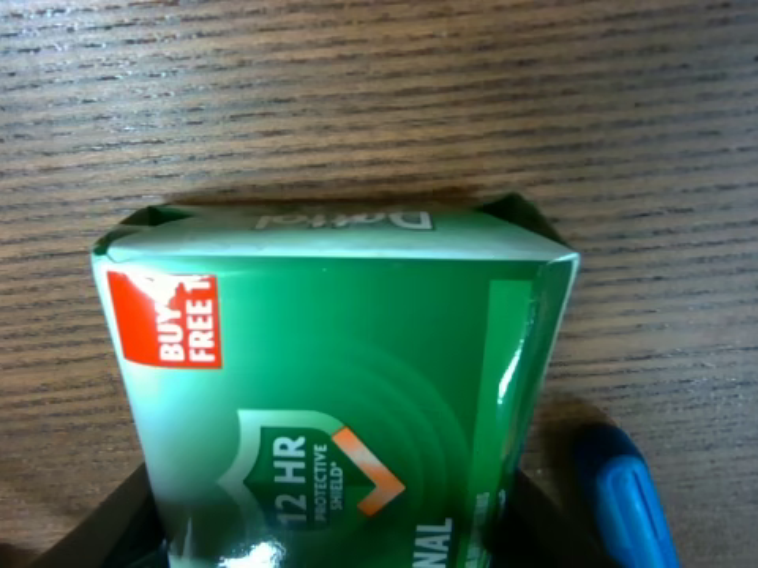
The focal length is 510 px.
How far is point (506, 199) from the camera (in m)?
0.078
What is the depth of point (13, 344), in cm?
9.3
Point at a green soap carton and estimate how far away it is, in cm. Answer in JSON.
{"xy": [333, 330], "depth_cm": 5.8}
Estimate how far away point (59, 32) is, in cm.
7.1
